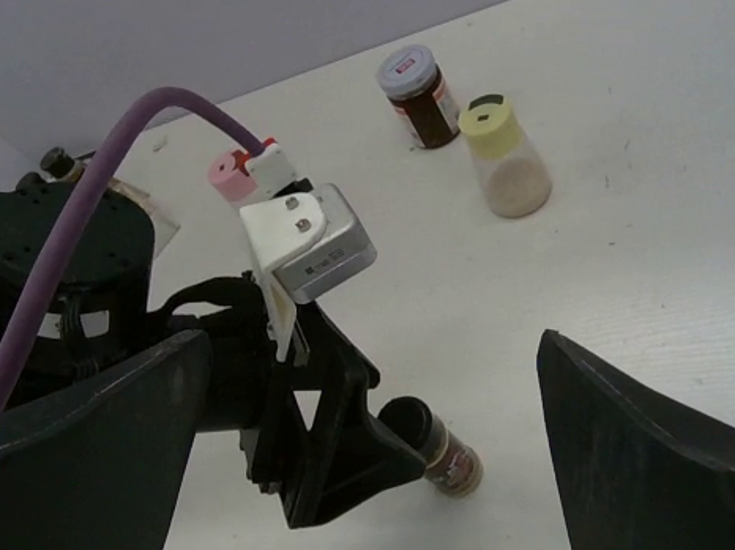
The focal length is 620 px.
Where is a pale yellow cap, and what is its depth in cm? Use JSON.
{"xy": [489, 128], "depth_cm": 50.3}
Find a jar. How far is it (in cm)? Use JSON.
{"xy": [409, 78], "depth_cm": 60.9}
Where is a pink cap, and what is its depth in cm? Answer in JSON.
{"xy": [227, 175], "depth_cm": 63.3}
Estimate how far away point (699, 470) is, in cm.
7.3
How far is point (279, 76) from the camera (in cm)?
89.4
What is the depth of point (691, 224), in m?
0.497
